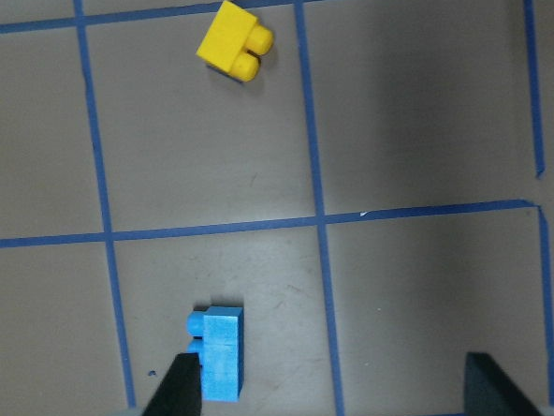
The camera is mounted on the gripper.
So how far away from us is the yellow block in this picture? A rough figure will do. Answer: 44 cm
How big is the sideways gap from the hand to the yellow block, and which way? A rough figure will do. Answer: left: 8 cm
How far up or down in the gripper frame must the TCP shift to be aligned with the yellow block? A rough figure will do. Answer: up: 20 cm
